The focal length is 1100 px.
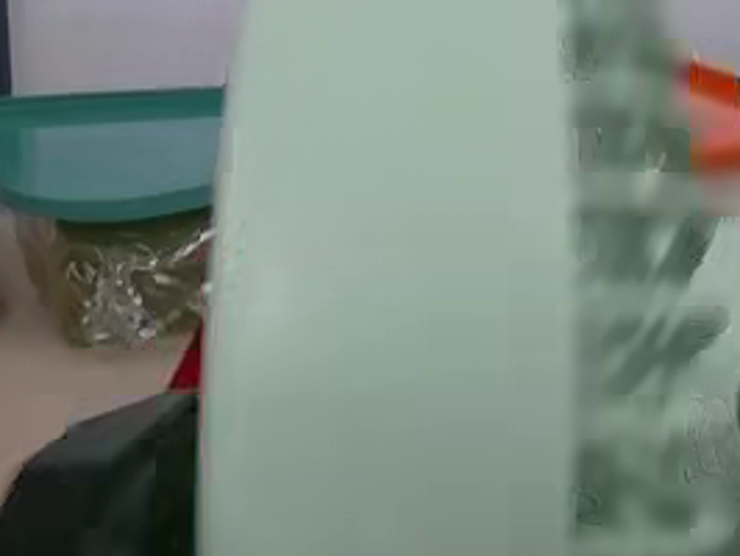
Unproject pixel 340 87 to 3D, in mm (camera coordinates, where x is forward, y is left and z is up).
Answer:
(77, 2, 13)

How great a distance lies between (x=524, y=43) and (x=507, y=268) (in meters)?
0.018

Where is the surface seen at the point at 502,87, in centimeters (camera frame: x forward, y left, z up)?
(7.7, -0.9, 1.3)

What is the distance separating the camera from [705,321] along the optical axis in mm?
88

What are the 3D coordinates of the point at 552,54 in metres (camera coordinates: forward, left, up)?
(0.078, -0.013, 0.016)

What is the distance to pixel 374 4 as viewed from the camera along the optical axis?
3.19 inches

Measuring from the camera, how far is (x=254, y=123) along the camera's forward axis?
0.248ft

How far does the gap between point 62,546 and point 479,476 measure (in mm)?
28

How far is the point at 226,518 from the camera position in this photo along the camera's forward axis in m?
0.068

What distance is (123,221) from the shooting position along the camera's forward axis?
475 mm

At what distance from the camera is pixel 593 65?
0.086 m

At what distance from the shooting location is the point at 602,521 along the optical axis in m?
0.077

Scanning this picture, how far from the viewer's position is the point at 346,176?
7.4 cm

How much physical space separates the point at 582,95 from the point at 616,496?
31mm

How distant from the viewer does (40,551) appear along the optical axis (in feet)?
0.236

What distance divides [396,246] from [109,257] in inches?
16.53
